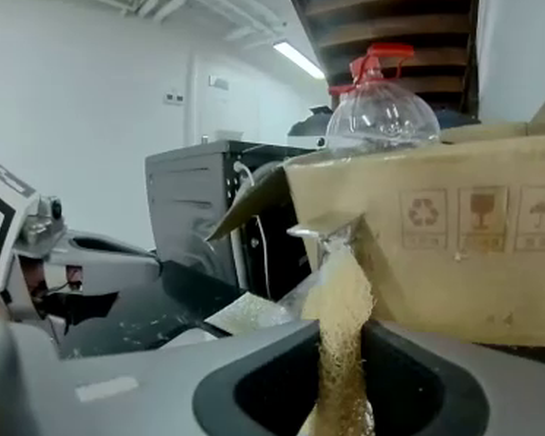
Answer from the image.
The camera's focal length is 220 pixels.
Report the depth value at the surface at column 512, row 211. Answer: about 12.3 cm
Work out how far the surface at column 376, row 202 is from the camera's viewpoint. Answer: about 22.0 cm
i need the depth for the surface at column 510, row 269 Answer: about 13.7 cm
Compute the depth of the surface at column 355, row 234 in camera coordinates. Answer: about 24.7 cm
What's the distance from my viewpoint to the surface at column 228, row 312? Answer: about 33.7 cm
